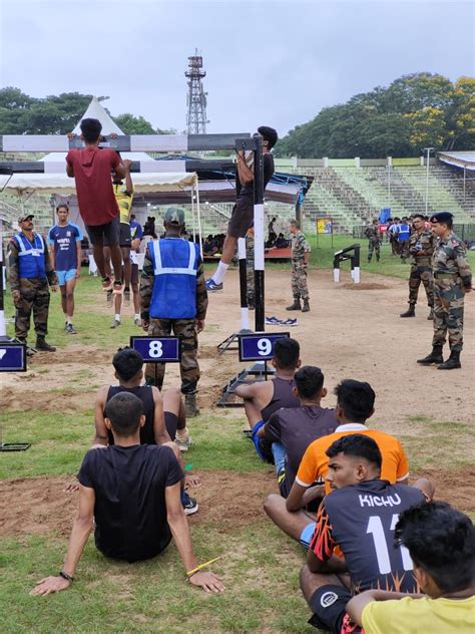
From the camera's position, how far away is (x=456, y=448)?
6461 millimetres

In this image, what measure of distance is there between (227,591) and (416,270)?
36.5 feet

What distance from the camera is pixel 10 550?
4516mm

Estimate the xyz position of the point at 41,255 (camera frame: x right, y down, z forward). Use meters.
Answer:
(-2.94, -0.92, 10.88)

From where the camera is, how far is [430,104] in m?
75.2

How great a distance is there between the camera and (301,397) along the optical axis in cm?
482

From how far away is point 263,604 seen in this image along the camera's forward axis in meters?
3.83

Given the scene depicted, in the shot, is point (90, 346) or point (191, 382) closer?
point (191, 382)

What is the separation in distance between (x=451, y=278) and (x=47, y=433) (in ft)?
18.8

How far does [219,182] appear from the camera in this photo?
2697cm

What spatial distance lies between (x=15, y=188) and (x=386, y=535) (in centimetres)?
2022

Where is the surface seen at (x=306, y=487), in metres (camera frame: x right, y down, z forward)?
(0.38, 0.95, 4.04)

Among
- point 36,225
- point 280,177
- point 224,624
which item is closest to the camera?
point 224,624

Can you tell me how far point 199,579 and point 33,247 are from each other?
25.3 feet

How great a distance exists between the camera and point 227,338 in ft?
37.6

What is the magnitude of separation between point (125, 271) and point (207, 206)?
31199 mm

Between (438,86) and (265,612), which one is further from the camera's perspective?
(438,86)

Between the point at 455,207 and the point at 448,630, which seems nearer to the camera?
the point at 448,630

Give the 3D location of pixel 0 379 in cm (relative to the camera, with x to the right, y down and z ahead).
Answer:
(-305, 80, 931)

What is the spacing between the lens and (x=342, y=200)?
56.3 meters

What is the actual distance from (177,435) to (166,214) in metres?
2.08

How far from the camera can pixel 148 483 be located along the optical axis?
403cm

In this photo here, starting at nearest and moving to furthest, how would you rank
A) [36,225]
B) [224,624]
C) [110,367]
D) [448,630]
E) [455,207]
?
[448,630], [224,624], [110,367], [36,225], [455,207]
